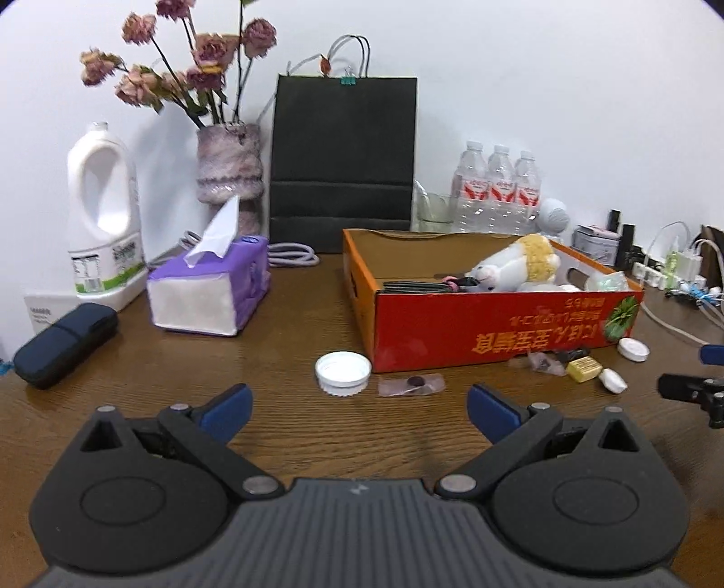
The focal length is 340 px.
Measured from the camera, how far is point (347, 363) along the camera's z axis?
0.26 m

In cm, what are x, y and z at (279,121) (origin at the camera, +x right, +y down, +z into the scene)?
(-13.9, -31.2, 51.2)

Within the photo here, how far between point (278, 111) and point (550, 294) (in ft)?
1.66

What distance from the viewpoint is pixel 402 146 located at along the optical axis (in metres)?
0.54

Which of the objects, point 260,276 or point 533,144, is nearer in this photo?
point 260,276

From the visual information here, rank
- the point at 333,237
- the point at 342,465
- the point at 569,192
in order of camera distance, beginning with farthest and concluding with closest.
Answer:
the point at 569,192 → the point at 333,237 → the point at 342,465

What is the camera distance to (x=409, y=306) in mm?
249

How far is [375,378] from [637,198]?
92.5 centimetres

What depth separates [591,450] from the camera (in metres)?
0.06

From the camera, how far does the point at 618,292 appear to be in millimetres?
280

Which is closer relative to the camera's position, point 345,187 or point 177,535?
point 177,535

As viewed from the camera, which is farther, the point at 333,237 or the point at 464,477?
the point at 333,237

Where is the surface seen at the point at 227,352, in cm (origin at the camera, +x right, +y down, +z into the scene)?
(-12.3, 4.6, 29.4)

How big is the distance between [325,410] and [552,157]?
29.54 inches

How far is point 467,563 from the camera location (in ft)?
0.13

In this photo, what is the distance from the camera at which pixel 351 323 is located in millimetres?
354

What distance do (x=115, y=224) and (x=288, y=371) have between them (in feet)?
1.00

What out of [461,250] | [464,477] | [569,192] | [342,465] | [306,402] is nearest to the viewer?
[464,477]

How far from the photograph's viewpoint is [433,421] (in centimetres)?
22.4

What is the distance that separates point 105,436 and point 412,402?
20.6cm

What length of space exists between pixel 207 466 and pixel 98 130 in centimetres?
44.1

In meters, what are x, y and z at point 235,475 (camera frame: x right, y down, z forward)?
(-0.026, 0.037, 0.062)

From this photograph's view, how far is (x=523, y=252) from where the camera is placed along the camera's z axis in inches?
14.30
